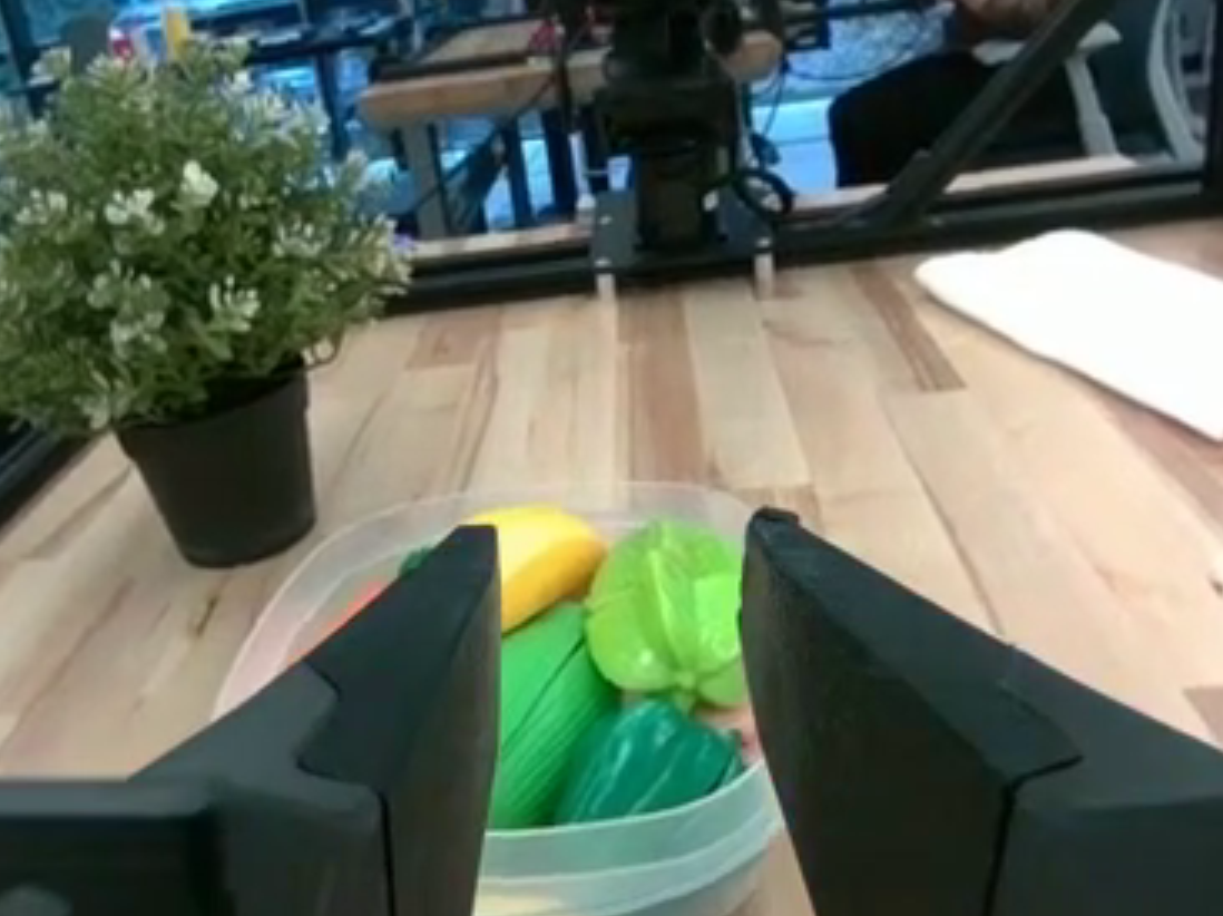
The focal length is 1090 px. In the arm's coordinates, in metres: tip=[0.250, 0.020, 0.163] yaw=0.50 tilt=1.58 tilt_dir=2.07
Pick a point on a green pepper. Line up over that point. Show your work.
Green pepper: pixel (653, 757)
Spot straight below the gripper: below the picture
Offset right in the picture ~ 0.007 m
Offset up in the picture ~ 0.125 m
Picture right, in the arm's axes = (cos(yaw), sin(yaw)) = (cos(0.50), sin(0.50)) = (0.878, 0.479)
Picture up, in the arm's axes = (-sin(yaw), cos(yaw)) = (-0.479, 0.878)
Move = offset right * picture right + offset up * picture up = 0.007 * (0.878, 0.479) + 0.125 * (-0.479, 0.878) = (-0.054, 0.113) m
Goal = tip + move = (0.250, 0.020) + (-0.054, 0.113) = (0.196, 0.133) m
Length of the move = sqrt((-0.054)**2 + 0.113**2) = 0.125 m
Lined up already (within 0.02 m)? 0.125 >= 0.02, so no
